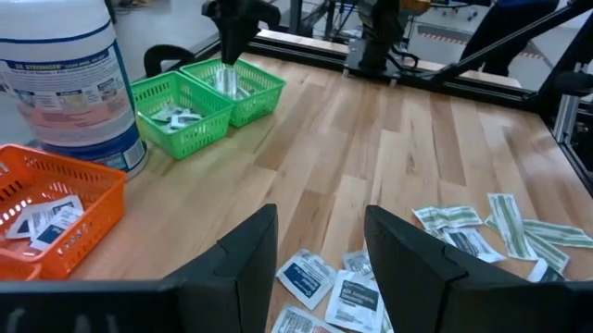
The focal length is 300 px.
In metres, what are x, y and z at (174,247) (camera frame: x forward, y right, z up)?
(0.316, -0.131, -0.083)

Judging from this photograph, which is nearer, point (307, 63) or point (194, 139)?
point (194, 139)

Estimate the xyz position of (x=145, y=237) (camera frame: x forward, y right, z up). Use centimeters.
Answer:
(32.2, -16.6, -7.4)

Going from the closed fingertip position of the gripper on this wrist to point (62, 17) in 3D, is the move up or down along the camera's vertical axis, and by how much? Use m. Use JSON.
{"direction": "up", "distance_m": 0.147}

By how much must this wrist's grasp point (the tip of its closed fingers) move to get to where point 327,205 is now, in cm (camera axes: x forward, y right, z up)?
(27.1, 2.7, -2.8)

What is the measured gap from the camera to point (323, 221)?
14.24 inches

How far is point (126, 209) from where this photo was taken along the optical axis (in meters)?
0.35

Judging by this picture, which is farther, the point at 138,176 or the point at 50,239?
the point at 138,176

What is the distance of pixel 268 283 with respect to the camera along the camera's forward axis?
88 mm

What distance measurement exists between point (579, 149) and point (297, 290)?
2.305 ft

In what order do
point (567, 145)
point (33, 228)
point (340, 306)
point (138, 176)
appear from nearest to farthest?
point (340, 306), point (33, 228), point (138, 176), point (567, 145)

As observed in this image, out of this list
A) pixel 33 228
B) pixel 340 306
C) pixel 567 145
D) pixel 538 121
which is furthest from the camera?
pixel 538 121

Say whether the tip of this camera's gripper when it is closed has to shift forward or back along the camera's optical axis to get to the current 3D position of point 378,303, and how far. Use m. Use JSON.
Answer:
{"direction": "forward", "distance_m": 0.177}

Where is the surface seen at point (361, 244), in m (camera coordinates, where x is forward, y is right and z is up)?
(0.341, 0.072, -0.086)

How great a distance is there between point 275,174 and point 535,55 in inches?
153.28

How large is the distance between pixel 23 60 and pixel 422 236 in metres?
0.34

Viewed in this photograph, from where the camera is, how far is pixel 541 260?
0.34 metres

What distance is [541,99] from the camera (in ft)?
1.98

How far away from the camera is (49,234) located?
0.30m

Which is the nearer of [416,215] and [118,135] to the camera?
[118,135]

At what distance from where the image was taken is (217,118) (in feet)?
1.40

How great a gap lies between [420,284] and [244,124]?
45.0cm

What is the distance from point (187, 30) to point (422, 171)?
3.51 metres

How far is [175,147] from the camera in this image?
0.40 metres

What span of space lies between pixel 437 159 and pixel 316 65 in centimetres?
37.1

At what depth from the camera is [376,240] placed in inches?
3.67

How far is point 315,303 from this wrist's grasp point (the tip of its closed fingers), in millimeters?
205
